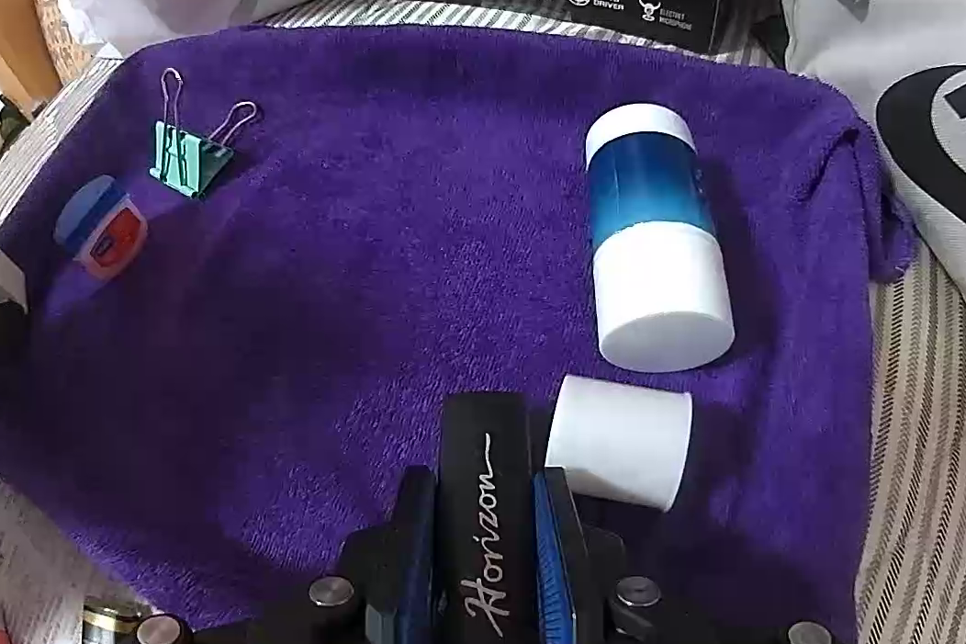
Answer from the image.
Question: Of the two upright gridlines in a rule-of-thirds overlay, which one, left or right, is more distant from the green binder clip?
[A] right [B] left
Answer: A

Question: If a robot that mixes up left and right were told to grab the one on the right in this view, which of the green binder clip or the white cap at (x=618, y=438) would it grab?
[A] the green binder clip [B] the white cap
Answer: A

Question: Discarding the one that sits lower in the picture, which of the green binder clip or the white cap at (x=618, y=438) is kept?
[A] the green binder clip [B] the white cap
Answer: A

